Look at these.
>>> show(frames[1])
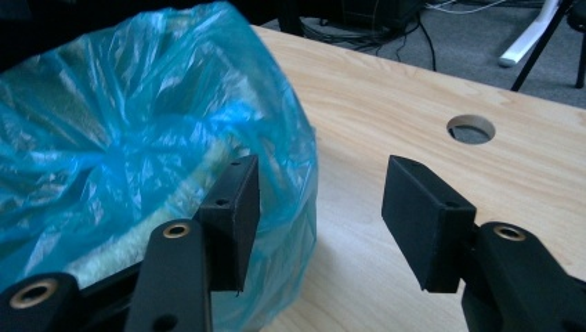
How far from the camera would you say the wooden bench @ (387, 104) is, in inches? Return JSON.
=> {"result_in": 15.9}
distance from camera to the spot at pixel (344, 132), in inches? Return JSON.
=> {"result_in": 15.2}
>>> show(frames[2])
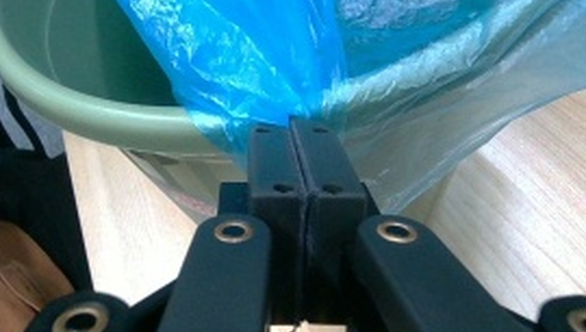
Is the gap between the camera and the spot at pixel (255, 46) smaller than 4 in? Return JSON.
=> {"result": false}
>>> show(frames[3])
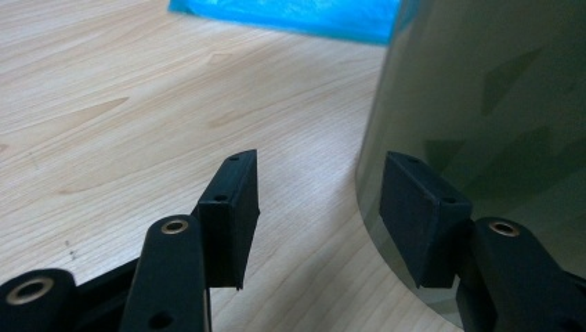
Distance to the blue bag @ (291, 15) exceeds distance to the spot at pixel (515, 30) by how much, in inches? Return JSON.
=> {"result_in": 8.0}
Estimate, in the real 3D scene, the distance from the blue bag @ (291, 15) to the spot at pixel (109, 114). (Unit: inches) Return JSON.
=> {"result_in": 6.8}
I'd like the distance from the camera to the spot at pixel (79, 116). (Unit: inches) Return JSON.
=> {"result_in": 7.7}
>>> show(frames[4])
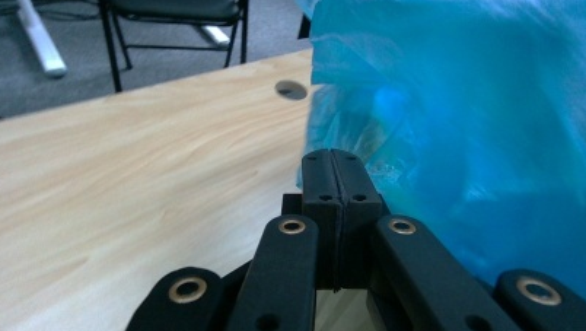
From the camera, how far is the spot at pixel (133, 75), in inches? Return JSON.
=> {"result_in": 53.9}
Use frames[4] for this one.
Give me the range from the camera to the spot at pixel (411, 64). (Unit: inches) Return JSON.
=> {"result_in": 4.9}
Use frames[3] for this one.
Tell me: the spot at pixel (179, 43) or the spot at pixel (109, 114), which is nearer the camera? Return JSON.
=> {"result": "spot at pixel (109, 114)"}
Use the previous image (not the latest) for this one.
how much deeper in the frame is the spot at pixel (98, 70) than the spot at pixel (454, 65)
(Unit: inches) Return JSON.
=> {"result_in": 4.9}
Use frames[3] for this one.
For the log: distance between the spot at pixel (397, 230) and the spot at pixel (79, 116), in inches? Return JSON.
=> {"result_in": 8.1}
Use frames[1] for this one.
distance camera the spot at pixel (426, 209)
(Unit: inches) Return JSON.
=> {"result_in": 3.0}
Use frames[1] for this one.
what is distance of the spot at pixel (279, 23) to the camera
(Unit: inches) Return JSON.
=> {"result_in": 61.5}
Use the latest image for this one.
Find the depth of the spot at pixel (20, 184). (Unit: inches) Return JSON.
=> {"result_in": 11.5}
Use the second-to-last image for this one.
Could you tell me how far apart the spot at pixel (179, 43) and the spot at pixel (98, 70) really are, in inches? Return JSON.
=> {"result_in": 2.5}
